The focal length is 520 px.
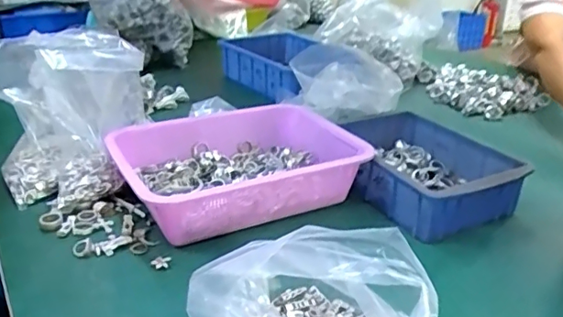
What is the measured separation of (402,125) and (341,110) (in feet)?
0.32

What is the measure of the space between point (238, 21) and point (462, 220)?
1.10m

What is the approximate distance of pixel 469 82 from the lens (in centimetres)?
112.4

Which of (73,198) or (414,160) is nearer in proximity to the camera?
(73,198)

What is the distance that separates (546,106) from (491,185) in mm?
522

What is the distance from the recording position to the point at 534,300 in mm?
518

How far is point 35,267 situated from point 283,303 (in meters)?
0.27

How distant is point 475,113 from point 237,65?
0.52 metres

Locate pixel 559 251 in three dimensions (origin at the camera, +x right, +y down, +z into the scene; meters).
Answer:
(0.323, 0.108, 0.597)

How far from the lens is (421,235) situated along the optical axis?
60.6 centimetres

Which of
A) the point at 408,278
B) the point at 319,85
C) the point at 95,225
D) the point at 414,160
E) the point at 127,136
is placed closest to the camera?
the point at 408,278

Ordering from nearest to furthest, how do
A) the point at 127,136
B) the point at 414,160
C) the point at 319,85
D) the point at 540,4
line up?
1. the point at 127,136
2. the point at 414,160
3. the point at 319,85
4. the point at 540,4

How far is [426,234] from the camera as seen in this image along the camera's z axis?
603mm

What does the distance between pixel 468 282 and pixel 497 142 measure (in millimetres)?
408

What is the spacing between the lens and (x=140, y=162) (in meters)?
0.71

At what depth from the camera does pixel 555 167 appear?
0.78m

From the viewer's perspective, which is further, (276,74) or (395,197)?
(276,74)

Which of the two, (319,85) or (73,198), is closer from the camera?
(73,198)

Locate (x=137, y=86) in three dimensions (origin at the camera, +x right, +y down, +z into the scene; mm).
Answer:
(-273, -136, 973)

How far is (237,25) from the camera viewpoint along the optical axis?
5.066 feet

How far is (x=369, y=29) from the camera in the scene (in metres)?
1.23

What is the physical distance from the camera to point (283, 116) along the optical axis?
30.47 inches

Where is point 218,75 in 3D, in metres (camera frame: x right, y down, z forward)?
(-0.152, -0.201, 1.248)
